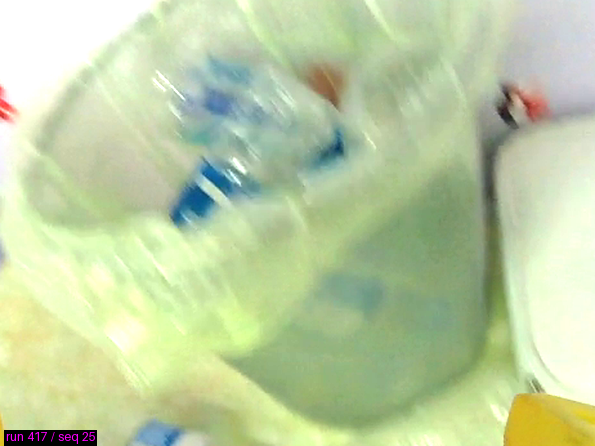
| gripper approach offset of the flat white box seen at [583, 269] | 7.9 inches |
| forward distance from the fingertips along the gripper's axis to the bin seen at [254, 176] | 9.0 inches |
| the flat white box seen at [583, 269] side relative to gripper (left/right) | right |
